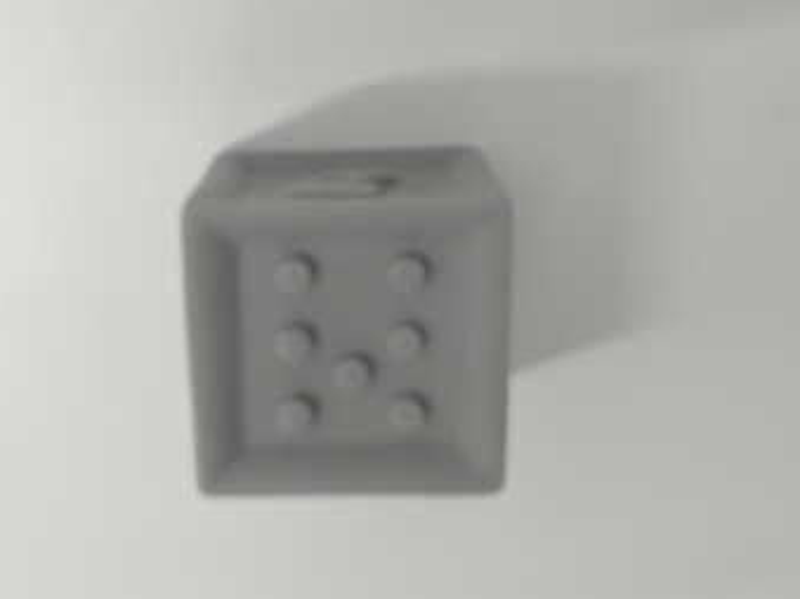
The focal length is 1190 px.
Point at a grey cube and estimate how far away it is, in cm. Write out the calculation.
Position in the image: (343, 270)
Endpoints: (190, 323), (509, 320)
Size in pixels = √((509 - 190)² + (323 - 320)²) = 319 px
Actual size ≈ 5.4 cm
Distance = focal length × actual size / size in pixels = 1190 × 5.4 / 319 = 20.1 cm
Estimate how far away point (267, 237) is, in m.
0.201
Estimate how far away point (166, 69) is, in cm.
24.3
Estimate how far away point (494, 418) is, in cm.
21.0
